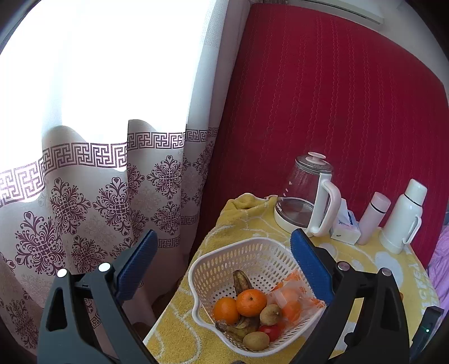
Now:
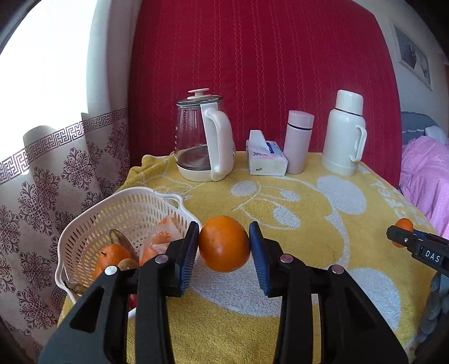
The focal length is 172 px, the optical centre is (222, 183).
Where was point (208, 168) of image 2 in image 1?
[304, 226]
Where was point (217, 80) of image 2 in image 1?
[311, 131]
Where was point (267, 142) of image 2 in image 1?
[348, 212]
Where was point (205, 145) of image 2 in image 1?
[310, 206]
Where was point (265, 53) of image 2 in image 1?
[355, 116]
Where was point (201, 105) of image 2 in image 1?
[320, 174]
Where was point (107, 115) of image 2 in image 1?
[204, 131]
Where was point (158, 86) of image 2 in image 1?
[254, 118]
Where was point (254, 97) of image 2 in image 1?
[338, 158]
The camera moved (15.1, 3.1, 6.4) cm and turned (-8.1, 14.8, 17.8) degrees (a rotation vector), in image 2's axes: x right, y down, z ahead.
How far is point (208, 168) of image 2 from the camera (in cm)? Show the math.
In image 1: (304, 226)
Lens distortion: too large to triangulate
Depth ≈ 38.9 cm
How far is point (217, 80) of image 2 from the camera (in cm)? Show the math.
In image 1: (311, 131)
Lens distortion: too large to triangulate
Depth ≈ 70.3 cm
